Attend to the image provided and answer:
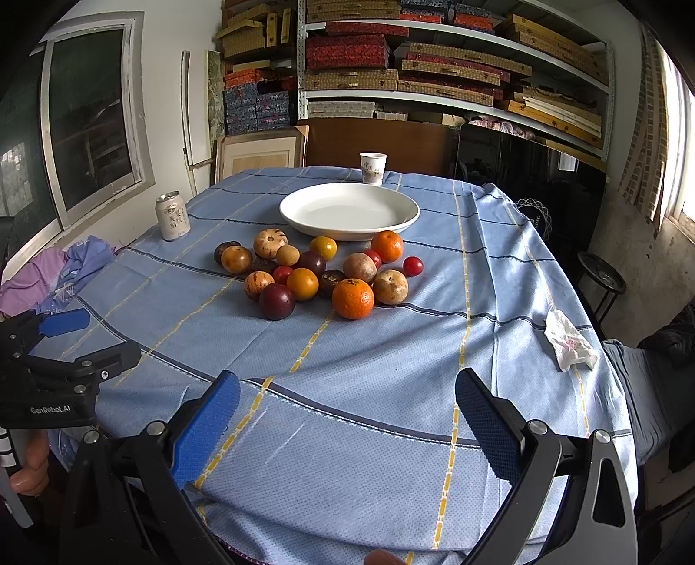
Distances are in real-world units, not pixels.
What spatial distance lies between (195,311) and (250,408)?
172mm

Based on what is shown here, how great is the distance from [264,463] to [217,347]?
135mm

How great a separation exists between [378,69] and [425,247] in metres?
1.306

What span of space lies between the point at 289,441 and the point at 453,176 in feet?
4.799

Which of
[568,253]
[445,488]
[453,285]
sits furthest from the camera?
[568,253]

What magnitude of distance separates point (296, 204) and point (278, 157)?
3.803ft

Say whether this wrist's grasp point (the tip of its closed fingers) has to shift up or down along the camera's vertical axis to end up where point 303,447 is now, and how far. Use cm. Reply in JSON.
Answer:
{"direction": "down", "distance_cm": 7.2}

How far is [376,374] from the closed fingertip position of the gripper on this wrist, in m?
0.105

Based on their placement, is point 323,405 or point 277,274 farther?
point 277,274

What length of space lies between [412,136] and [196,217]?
1218 millimetres

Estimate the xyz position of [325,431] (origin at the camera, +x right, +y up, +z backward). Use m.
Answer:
(-0.018, -0.101, -0.182)

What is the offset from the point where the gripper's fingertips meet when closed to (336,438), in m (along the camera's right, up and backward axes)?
(-0.011, -0.069, -0.049)

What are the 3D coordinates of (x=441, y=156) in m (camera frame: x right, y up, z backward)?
(0.507, 0.771, -1.267)

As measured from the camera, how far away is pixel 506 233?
0.477m

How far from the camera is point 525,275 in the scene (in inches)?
14.23

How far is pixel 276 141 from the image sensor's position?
1370 millimetres

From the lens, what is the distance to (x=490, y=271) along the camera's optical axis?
0.355 meters

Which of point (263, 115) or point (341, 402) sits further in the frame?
point (263, 115)

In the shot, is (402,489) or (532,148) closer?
(402,489)

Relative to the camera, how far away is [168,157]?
1.164m

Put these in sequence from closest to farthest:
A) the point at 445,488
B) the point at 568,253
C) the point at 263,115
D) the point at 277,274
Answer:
the point at 445,488 → the point at 277,274 → the point at 568,253 → the point at 263,115

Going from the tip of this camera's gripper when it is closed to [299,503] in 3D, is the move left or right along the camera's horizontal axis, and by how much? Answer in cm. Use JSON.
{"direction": "left", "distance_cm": 3.4}

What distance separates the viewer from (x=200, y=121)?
126.8 cm

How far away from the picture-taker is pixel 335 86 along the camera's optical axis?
1.163 meters

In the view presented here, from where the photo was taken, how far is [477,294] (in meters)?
0.328

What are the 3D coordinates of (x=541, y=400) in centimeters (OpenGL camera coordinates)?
(19.2, -10.4, -20.2)

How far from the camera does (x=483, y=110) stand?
3.502ft
